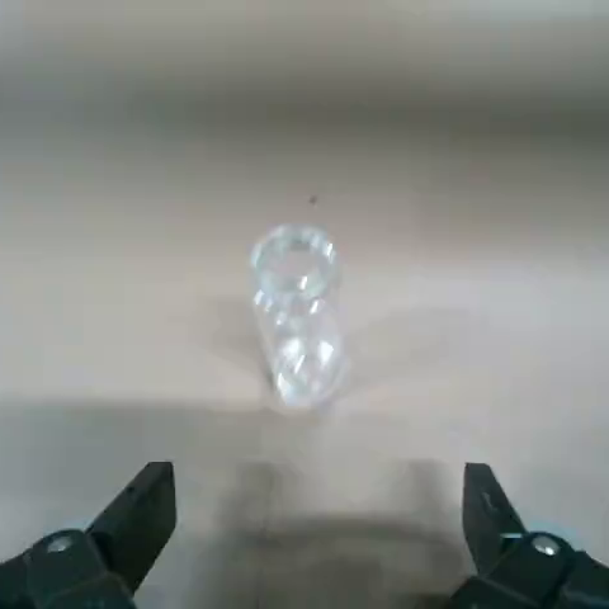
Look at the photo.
Question: How wide must the gripper open to fit around the small vial at (294, 265)? A rough figure will do.
Answer: Approx. 33 mm

Question: What's the end-to-end length of the small vial at (294, 265)? A rough figure will do.
Answer: Approx. 74 mm

Question: I'd like the distance from the camera to the small vial at (294, 265). A rough figure will do.
Answer: Approx. 193 mm

